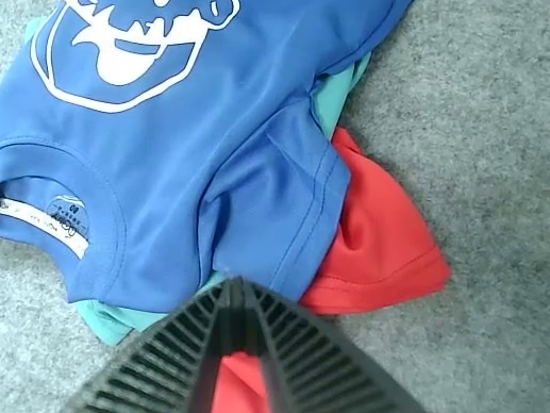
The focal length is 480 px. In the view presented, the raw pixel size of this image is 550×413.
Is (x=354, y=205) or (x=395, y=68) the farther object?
(x=395, y=68)

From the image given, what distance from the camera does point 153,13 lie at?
0.290 meters

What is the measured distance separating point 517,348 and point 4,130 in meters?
0.323

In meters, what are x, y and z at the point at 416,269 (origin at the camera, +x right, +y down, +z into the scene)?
(0.074, 0.033, 0.250)

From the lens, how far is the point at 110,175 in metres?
0.275

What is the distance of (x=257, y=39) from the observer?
0.278m

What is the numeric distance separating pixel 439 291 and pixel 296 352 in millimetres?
192

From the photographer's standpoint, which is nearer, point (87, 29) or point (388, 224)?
point (388, 224)

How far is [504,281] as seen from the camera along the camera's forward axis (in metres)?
0.266

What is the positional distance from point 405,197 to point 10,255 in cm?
25.3

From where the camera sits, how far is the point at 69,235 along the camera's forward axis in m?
0.282

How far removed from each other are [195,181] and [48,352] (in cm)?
15.4

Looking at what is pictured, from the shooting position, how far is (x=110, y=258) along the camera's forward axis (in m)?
0.261

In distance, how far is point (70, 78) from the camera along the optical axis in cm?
29.2

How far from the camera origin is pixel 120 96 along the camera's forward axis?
280 mm

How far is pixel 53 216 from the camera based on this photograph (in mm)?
288

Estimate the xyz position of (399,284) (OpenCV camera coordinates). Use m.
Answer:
(0.065, 0.041, 0.251)

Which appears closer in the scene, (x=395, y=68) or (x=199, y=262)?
(x=199, y=262)

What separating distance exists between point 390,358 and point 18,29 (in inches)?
13.51

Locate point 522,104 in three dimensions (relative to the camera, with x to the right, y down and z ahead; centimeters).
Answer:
(14.6, -6.0, 28.5)
